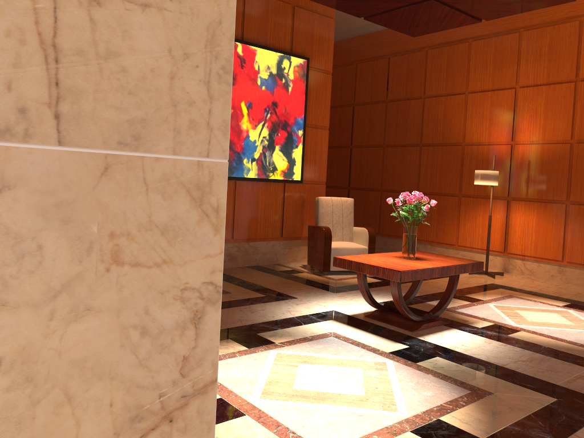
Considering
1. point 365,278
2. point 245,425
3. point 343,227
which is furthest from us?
point 343,227

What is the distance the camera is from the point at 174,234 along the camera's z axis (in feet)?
2.56

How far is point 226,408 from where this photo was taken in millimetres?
2547

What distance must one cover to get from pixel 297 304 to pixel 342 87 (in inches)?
243

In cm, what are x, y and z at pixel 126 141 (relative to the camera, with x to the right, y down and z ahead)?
(-24, -8, 72)

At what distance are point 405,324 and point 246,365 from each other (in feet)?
5.33

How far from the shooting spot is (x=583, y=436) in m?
2.46

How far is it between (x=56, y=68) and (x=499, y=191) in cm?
752

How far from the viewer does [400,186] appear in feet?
28.9

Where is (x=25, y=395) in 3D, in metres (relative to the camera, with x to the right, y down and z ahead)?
(-0.35, 0.26, 0.66)

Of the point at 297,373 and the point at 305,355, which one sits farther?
the point at 305,355

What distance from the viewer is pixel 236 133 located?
631cm

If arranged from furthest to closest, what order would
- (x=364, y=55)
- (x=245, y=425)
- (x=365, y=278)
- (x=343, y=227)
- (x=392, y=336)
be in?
(x=364, y=55), (x=343, y=227), (x=365, y=278), (x=392, y=336), (x=245, y=425)

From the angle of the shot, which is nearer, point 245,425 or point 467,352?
point 245,425

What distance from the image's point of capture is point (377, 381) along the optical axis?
9.87 ft

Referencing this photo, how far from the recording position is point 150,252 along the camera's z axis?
76 cm

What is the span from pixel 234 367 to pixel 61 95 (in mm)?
2705

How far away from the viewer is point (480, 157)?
25.0 ft

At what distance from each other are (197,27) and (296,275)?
5.59m

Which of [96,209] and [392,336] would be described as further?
[392,336]

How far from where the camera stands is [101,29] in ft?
2.27

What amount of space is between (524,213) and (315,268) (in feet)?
10.0

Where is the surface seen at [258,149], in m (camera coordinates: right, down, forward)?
(-0.43, -0.64, 6.55)
